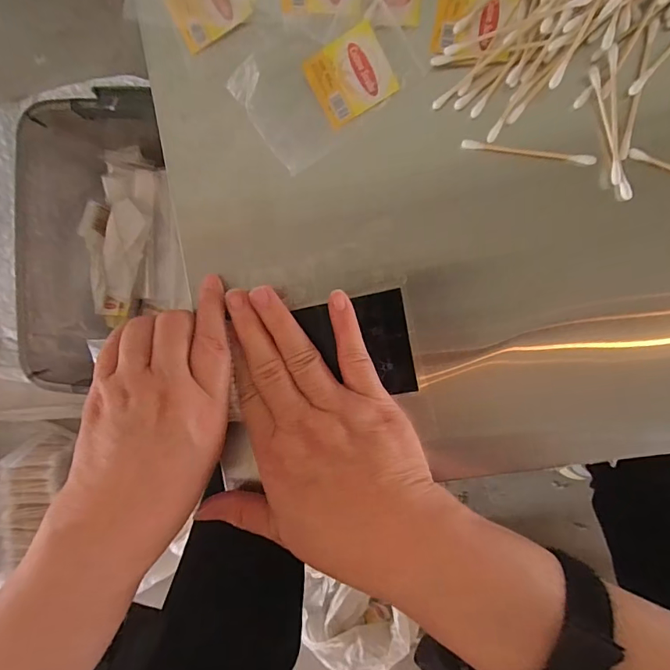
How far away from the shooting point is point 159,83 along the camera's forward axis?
265 millimetres

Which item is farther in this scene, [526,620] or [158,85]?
[158,85]

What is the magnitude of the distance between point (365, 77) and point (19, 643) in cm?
32.5

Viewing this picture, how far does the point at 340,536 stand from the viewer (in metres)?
0.224

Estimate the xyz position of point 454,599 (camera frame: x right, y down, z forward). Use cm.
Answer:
(5.6, 12.4, 20.8)

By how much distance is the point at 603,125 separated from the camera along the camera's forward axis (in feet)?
0.785

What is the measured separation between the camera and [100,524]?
0.709 feet

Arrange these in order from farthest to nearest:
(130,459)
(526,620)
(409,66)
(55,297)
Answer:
(55,297) → (409,66) → (130,459) → (526,620)

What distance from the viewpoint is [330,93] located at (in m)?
0.252

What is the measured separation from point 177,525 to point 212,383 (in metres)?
0.079

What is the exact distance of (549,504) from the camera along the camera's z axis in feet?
2.386

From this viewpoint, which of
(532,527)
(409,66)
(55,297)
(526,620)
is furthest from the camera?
(532,527)

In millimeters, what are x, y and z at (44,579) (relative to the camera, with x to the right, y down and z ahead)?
(-135, 114, 206)

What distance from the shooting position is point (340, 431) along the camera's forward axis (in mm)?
239

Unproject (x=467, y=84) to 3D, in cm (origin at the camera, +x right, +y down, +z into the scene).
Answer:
(7.3, -13.8, 24.5)

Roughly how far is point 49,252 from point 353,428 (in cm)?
58.2

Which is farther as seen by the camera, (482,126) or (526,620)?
(482,126)

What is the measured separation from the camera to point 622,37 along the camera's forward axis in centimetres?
23.2

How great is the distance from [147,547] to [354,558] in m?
0.106

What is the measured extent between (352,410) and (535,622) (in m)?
0.126

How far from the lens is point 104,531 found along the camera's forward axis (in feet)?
0.707

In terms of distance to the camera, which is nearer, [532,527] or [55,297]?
[55,297]

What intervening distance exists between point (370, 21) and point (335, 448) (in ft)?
0.764
